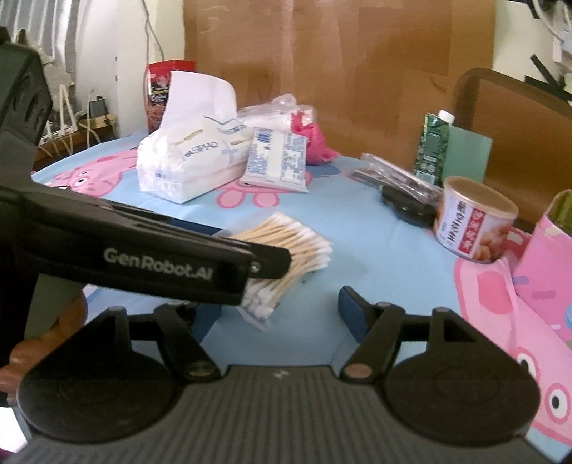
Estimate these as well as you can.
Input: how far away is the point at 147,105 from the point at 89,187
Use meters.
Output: Roughly 0.319 meters in a straight line.
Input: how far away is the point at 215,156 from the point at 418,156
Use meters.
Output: Roughly 0.328 meters in a straight line.
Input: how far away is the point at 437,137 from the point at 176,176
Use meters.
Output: Roughly 0.388 meters in a straight line.
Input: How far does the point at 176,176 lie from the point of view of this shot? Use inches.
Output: The point at 176,176 sits about 9.8 inches away.
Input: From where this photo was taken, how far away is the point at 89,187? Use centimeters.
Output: The camera is 30.0 centimeters from the point at 89,187.
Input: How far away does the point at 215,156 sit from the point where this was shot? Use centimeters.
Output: I'd say 28.0 centimeters.
